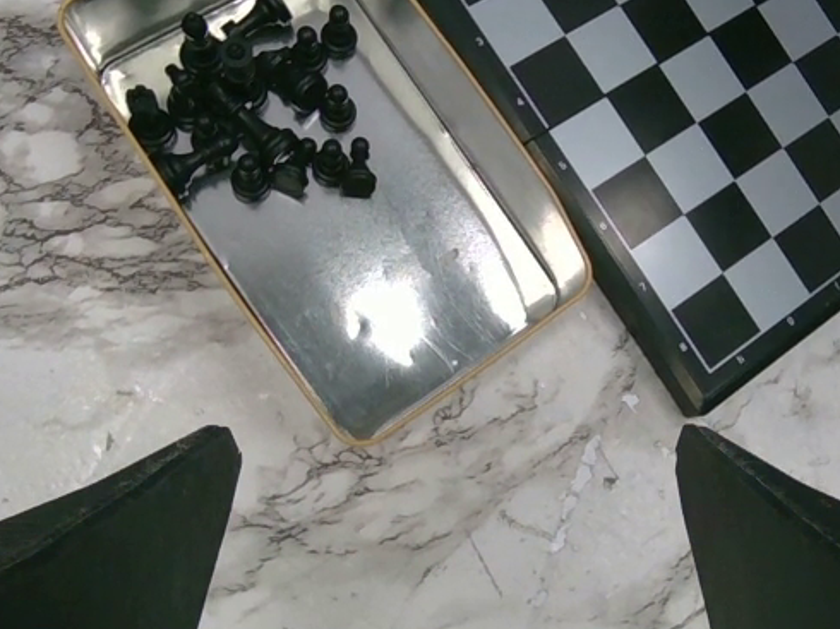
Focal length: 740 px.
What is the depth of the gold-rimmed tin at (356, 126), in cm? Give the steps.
Physical size ≈ 13.1 cm
Endpoints: (197, 239), (455, 58)
Size in pixels = √((455 − 197)² + (239 − 58)²) = 315 px
Depth = focal length × physical size ÷ size in pixels = 740 × 13.1 ÷ 315 = 30.8 cm
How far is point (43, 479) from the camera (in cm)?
28.2
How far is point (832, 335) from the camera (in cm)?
36.2
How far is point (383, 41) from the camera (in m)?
0.327
